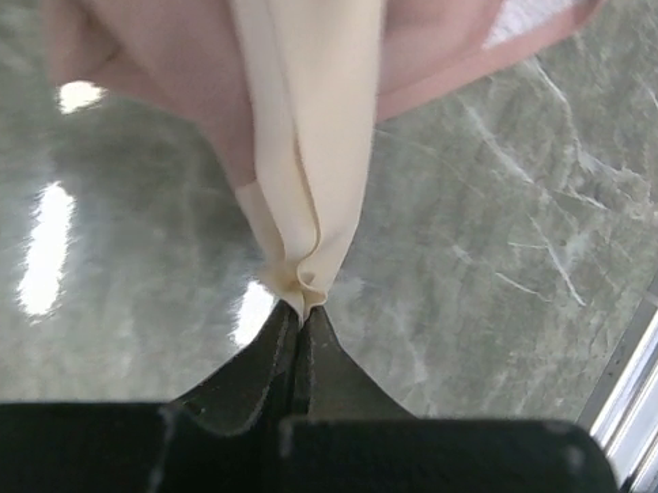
point (348, 406) distance to camera - 7.8cm
camera depth of point (321, 204) - 12.6cm
camera range to point (356, 265) - 19.0cm
d(point (12, 163), point (581, 394)) - 24.5cm
point (356, 265) distance from point (514, 212) - 6.3cm
point (514, 212) camera depth - 20.0cm
